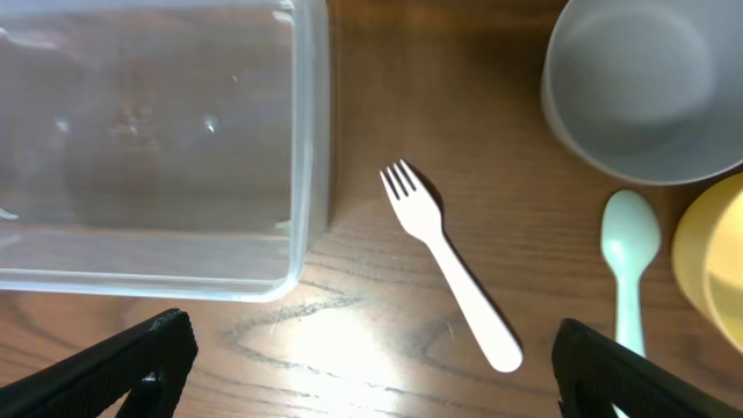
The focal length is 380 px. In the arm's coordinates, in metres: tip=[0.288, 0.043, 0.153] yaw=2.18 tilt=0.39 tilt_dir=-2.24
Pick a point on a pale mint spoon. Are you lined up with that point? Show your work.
Pale mint spoon: pixel (630, 228)
Going straight down, the gripper lands at: (397, 244)
Error right in the picture ~ 0.145 m
Error up in the picture ~ 0.015 m
Picture right, in the arm's axes = (cos(yaw), sin(yaw)) = (cos(2.18), sin(2.18)) = (-0.572, 0.820)
Picture up, in the arm's axes = (-sin(yaw), cos(yaw)) = (-0.820, -0.572)
Move = error right * picture right + error up * picture up = 0.145 * (-0.572, 0.820) + 0.015 * (-0.820, -0.572) = (-0.095, 0.110) m
New position = tip + move = (0.288, 0.043) + (-0.095, 0.110) = (0.193, 0.153) m
Distance to move = sqrt((-0.095)**2 + 0.110**2) = 0.145 m
Lined up (within 0.02 m)? 0.145 >= 0.02, so no
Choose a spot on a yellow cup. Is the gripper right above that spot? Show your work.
Yellow cup: pixel (708, 239)
Going straight down, the gripper lands at: (397, 244)
Error right in the picture ~ 0.164 m
Error up in the picture ~ 0.013 m
Picture right, in the arm's axes = (cos(yaw), sin(yaw)) = (cos(2.18), sin(2.18)) = (-0.572, 0.820)
Picture up, in the arm's axes = (-sin(yaw), cos(yaw)) = (-0.820, -0.572)
Move = error right * picture right + error up * picture up = 0.164 * (-0.572, 0.820) + 0.013 * (-0.820, -0.572) = (-0.104, 0.127) m
New position = tip + move = (0.288, 0.043) + (-0.104, 0.127) = (0.184, 0.170) m
Distance to move = sqrt((-0.104)**2 + 0.127**2) = 0.164 m
Lined up (within 0.02 m)? 0.164 >= 0.02, so no
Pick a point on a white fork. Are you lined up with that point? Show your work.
White fork: pixel (413, 203)
Going straight down, the gripper lands at: (397, 244)
Error right in the picture ~ 0.011 m
Error up in the picture ~ 0.029 m
Picture right, in the arm's axes = (cos(yaw), sin(yaw)) = (cos(2.18), sin(2.18)) = (-0.572, 0.820)
Picture up, in the arm's axes = (-sin(yaw), cos(yaw)) = (-0.820, -0.572)
Move = error right * picture right + error up * picture up = 0.011 * (-0.572, 0.820) + 0.029 * (-0.820, -0.572) = (-0.030, -0.008) m
New position = tip + move = (0.288, 0.043) + (-0.030, -0.008) = (0.258, 0.035) m
Distance to move = sqrt((-0.030)**2 + (-0.008)**2) = 0.031 m
Lined up (within 0.02 m)? 0.031 >= 0.02, so no
